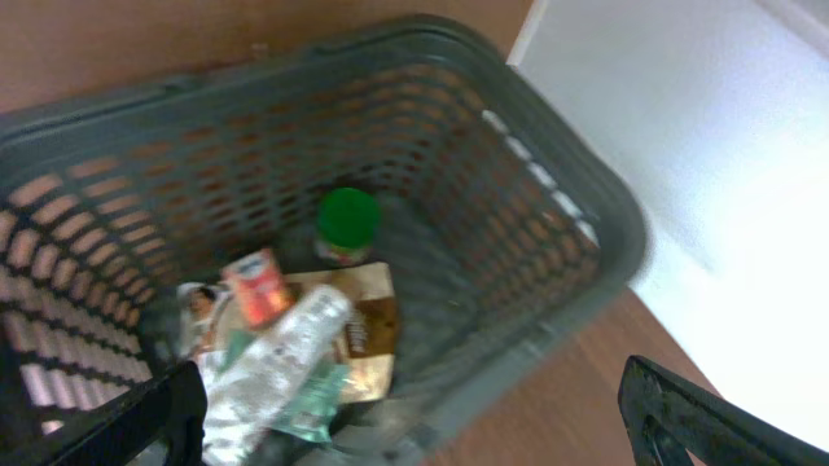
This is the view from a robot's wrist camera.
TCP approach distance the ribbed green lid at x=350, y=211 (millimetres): 361
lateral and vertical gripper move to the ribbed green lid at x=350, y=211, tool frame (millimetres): 73 to the left, then 112 down
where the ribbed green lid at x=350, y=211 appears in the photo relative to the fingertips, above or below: above
